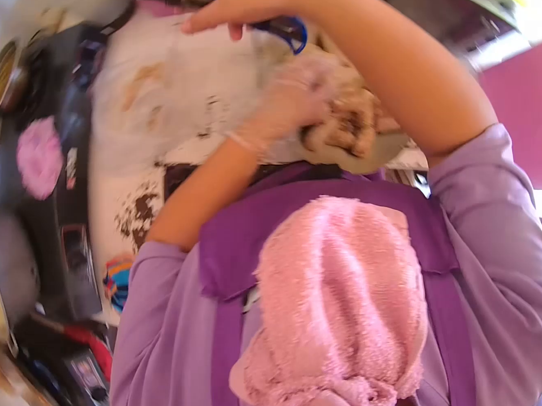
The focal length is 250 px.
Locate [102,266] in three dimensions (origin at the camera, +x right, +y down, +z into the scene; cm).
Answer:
(-44.0, 16.7, 52.8)

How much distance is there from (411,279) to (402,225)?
58 mm

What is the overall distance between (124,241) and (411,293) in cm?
57.0

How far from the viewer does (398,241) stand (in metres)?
0.139

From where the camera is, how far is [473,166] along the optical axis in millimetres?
160

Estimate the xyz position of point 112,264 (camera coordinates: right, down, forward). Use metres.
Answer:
(-0.360, 0.142, 0.475)

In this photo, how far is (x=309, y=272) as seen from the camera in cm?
11.4

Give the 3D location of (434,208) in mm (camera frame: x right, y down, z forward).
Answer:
(148, 6, 194)

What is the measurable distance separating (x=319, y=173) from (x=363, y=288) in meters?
0.246

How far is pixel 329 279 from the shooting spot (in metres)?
0.134

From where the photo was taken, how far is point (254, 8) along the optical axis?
0.140 meters

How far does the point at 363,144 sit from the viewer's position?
435 millimetres

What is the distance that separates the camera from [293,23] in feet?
0.619

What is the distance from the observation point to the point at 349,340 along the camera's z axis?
105mm

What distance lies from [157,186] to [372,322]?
0.489 metres

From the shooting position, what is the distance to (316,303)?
0.107m

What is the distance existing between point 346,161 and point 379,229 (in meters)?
0.316
